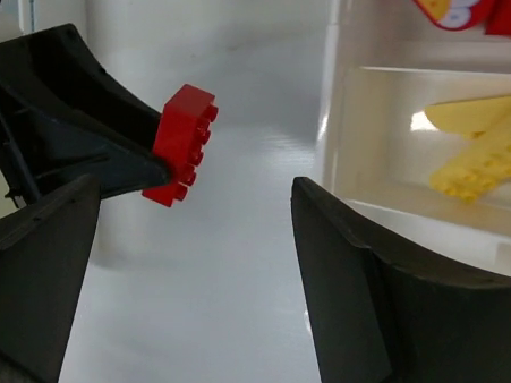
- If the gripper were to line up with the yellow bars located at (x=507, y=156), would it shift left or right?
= right
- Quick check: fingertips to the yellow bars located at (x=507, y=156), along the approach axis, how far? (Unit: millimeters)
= 73
